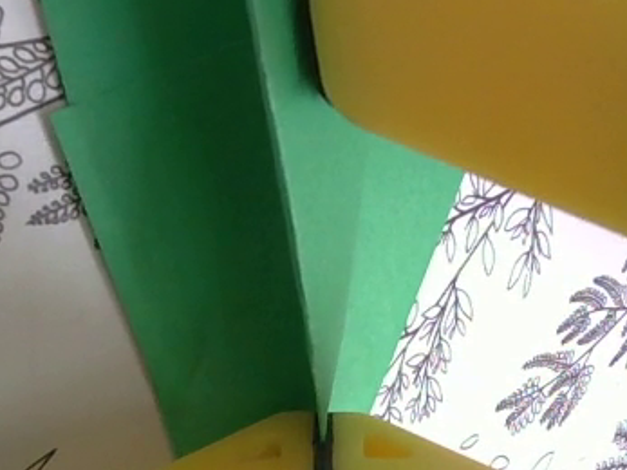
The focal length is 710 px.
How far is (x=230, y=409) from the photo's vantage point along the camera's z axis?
9.5 centimetres

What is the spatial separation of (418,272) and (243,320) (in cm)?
3.4

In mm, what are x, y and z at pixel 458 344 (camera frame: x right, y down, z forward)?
(26, 19, 126)

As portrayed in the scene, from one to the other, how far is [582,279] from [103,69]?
4.40 inches

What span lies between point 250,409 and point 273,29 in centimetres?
5.3

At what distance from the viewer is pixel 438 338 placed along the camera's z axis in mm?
122

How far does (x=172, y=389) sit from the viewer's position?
9.0 centimetres

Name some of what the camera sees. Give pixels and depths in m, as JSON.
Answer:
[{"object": "paper", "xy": [179, 116], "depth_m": 0.083}]

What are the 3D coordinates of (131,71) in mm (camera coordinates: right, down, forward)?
(-21, -18, 78)

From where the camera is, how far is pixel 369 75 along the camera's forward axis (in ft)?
0.194

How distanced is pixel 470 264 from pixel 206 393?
0.181 feet

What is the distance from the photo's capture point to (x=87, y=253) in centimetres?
8.0

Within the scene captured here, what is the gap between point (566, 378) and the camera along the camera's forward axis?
0.152m

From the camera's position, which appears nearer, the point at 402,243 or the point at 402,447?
the point at 402,447

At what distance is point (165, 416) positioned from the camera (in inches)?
3.56

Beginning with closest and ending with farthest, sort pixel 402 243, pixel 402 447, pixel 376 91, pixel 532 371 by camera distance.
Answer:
pixel 376 91
pixel 402 447
pixel 402 243
pixel 532 371

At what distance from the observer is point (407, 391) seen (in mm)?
120

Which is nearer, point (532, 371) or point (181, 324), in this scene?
point (181, 324)
